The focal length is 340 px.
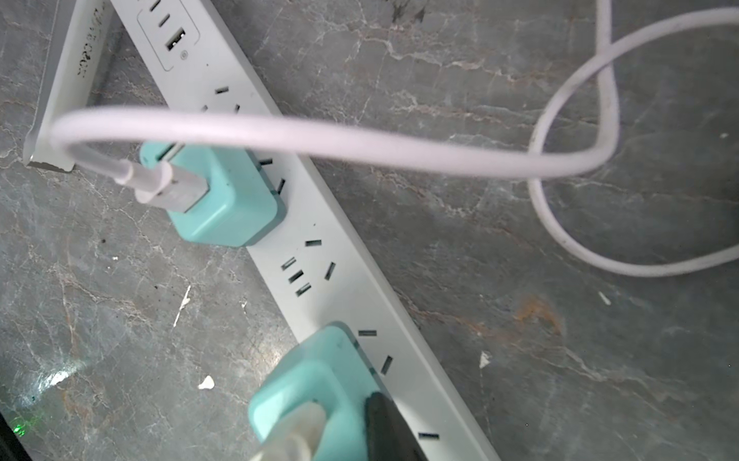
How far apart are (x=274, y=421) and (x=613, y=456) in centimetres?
14.2

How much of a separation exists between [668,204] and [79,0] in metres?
0.313

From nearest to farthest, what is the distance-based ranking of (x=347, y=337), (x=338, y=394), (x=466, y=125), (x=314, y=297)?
(x=338, y=394) < (x=347, y=337) < (x=314, y=297) < (x=466, y=125)

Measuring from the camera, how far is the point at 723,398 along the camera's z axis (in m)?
0.145

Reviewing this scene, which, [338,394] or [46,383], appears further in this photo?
[46,383]

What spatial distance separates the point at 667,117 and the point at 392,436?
0.168m

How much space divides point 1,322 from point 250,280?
164mm

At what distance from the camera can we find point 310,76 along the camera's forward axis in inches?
7.16

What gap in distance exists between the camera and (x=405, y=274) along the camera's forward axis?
16.3cm

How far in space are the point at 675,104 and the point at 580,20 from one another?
0.051 meters

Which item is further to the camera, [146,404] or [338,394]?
[146,404]

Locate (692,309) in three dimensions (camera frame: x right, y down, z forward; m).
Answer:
(0.125, 0.029, 0.151)

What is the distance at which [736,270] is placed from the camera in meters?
0.150

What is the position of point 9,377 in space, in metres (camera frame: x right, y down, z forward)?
(-0.214, 0.082, 0.178)

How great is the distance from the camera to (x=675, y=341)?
0.490 feet

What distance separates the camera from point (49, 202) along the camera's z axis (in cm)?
19.6

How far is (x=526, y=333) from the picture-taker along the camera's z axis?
0.507 feet

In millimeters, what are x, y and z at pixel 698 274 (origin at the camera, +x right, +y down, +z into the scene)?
(128, 16, 152)

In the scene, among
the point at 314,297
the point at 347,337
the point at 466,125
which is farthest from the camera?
the point at 466,125

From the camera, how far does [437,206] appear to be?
0.546 feet

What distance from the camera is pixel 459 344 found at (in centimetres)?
15.7

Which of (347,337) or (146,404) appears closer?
(347,337)

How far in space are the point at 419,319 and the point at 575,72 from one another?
124mm
